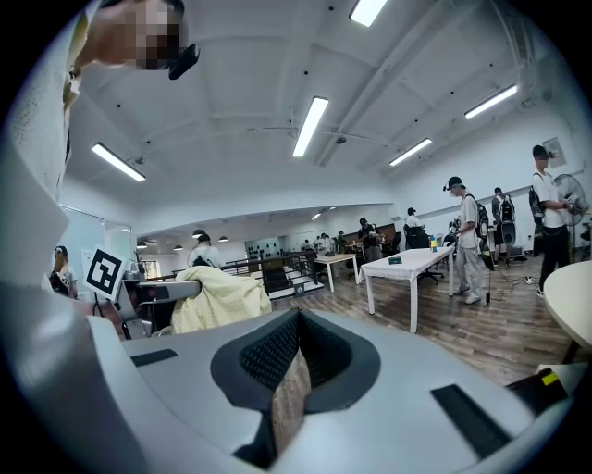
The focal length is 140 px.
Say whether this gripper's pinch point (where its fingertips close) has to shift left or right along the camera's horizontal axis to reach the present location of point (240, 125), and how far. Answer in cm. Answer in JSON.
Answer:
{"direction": "left", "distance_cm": 124.3}

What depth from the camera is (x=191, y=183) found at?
120.23 inches

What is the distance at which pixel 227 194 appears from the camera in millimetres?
3305

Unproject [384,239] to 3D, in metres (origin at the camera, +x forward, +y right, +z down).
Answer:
(5.724, 3.921, -0.073)

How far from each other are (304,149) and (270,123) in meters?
1.13

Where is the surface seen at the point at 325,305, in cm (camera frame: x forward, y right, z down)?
(265.8, 55.1, 130.9)

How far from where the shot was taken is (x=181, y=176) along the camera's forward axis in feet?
9.74

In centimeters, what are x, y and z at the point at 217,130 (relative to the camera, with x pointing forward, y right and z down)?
(232.3, -176.3, -241.6)

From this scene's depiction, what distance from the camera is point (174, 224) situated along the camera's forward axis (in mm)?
2859

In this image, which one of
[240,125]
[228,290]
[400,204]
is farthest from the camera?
[400,204]

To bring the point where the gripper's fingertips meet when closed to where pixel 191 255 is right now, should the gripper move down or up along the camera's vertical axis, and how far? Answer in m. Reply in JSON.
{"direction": "down", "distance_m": 0.159}

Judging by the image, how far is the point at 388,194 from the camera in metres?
4.84

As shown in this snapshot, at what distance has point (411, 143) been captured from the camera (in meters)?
2.97

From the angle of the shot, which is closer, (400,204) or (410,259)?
(410,259)

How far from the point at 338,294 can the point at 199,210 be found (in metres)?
4.02

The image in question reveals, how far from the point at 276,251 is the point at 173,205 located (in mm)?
4612

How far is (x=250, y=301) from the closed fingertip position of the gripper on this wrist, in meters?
0.17

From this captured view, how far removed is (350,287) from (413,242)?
186.8cm

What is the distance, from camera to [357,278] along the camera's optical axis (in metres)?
3.41

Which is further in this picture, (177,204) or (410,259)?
(177,204)

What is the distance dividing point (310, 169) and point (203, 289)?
176.52 inches

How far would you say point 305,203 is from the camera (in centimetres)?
387.8

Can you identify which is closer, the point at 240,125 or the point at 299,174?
the point at 240,125

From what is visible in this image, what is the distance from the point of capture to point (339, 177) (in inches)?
168.89

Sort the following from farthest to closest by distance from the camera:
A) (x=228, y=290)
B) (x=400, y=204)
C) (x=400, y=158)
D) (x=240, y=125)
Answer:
(x=400, y=204)
(x=400, y=158)
(x=240, y=125)
(x=228, y=290)

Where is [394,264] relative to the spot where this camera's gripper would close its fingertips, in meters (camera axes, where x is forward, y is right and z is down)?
(1.438, 1.230, 0.244)

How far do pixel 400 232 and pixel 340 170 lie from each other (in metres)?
3.27
